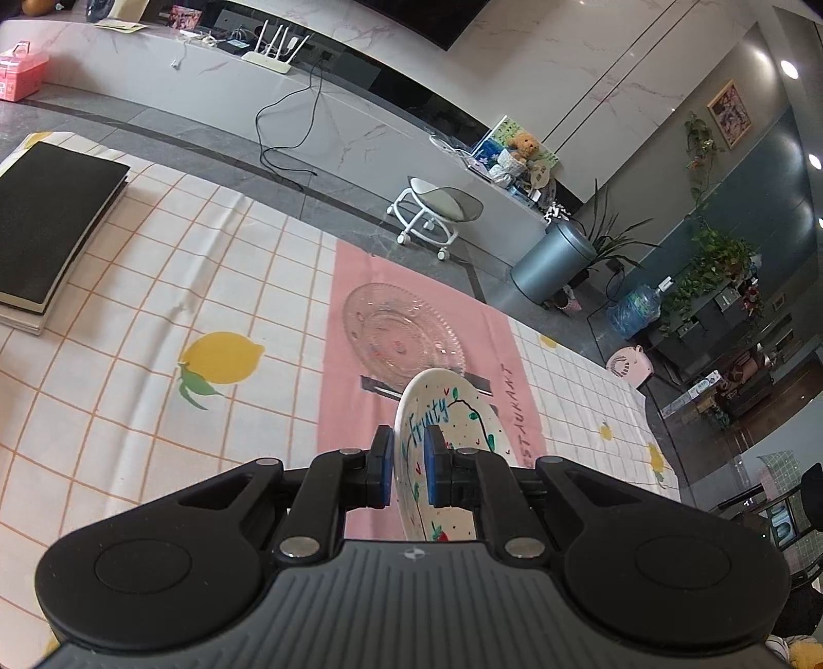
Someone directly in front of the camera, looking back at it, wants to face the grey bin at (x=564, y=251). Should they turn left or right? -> left
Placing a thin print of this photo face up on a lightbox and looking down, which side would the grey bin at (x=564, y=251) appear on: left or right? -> right
